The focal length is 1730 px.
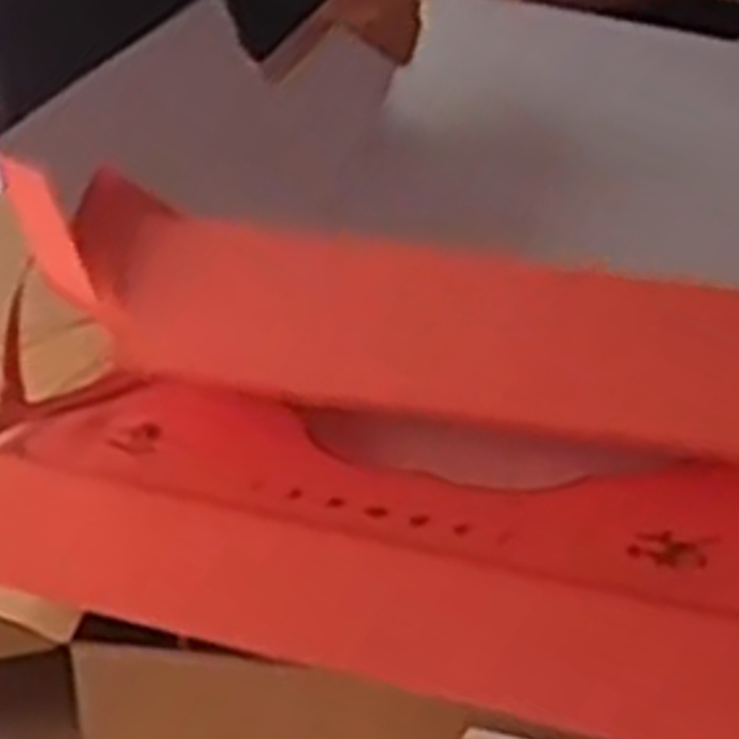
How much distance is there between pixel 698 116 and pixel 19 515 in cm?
56.3

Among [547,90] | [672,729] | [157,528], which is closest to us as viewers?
[672,729]

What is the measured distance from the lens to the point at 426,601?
24.99 inches

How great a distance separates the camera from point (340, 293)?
0.675 m

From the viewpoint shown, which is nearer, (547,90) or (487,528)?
(487,528)

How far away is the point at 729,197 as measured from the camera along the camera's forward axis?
3.579ft

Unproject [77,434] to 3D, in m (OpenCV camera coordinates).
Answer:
(-0.125, 0.028, 0.748)

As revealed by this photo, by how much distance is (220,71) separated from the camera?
3.439 ft

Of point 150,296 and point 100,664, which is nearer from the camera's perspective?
point 100,664

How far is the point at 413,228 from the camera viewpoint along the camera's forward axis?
112.5 cm

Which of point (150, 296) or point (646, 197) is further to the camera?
point (646, 197)

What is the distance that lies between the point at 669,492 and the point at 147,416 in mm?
230

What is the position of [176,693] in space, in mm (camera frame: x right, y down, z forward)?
(-73, 122, 652)

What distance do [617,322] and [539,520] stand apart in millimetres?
87

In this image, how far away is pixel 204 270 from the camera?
27.35 inches

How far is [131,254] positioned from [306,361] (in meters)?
0.085

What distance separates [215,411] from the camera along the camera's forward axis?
74.5 cm

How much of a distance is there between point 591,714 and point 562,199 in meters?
0.537

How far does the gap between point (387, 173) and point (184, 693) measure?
1.706 ft

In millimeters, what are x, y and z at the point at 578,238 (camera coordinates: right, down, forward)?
(135, -84, 1117)

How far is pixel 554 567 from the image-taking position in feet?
2.108

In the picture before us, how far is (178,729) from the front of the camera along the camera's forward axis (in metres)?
0.660

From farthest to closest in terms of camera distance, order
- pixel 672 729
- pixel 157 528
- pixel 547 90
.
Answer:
pixel 547 90 > pixel 157 528 > pixel 672 729
